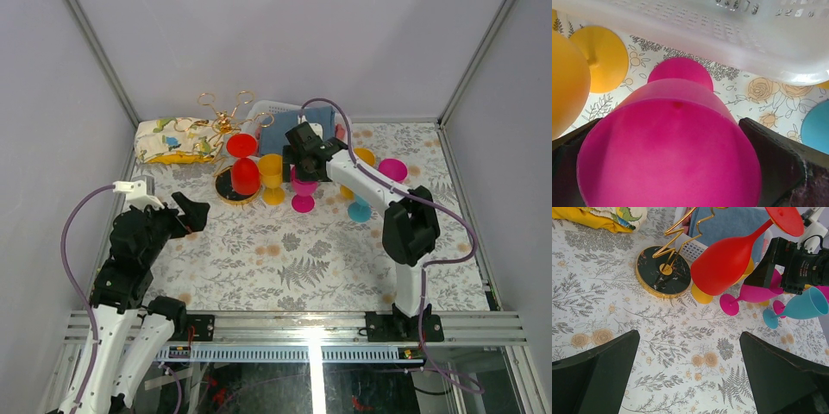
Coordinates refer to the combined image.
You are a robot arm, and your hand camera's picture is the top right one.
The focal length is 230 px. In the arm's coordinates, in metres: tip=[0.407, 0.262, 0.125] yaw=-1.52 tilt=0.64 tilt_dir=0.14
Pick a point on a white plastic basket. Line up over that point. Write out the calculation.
White plastic basket: at (678, 1)
Spot straight below the gripper: (680, 85)
Error right in the picture ~ -0.003 m
Error up in the picture ~ 0.088 m
Picture right, in the arm's axes = (cos(yaw), sin(yaw)) = (cos(-1.52), sin(-1.52)) = (0.051, -0.999)
Picture up, in the arm's axes = (-sin(yaw), cos(yaw)) = (0.999, 0.051)
Move = error right * picture right + error up * picture up = -0.003 * (0.051, -0.999) + 0.088 * (0.999, 0.051) = (0.088, 0.007) m
Target = tip + move = (0.407, 0.262) + (0.088, 0.007) = (0.495, 0.269) m
Distance to move = sqrt(0.088**2 + 0.007**2) = 0.088 m
Already lined up (within 0.02 m)? 0.088 >= 0.02, so no
